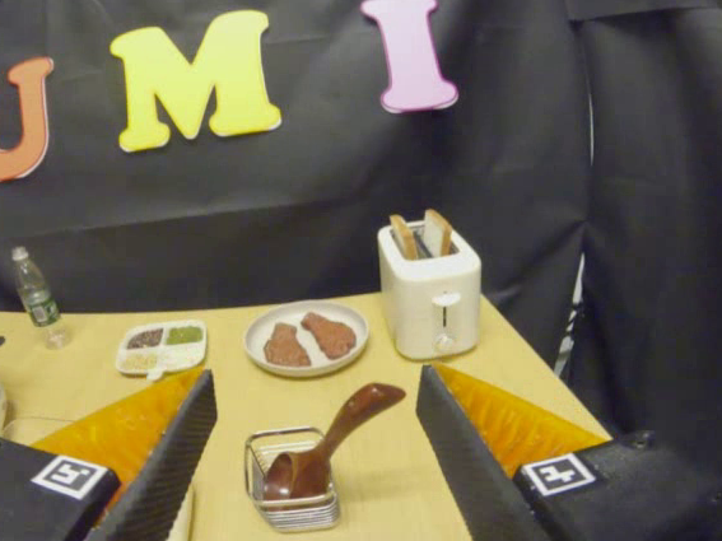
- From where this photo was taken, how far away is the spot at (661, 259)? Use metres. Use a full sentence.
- The spot at (661, 259) appears at a camera distance of 0.744 m.
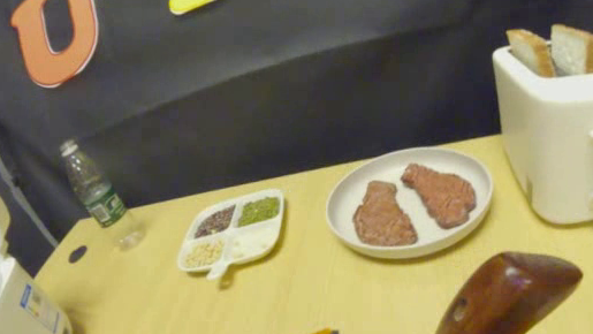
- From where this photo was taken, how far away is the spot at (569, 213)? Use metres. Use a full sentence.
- The spot at (569, 213) appears at a camera distance of 0.288 m.
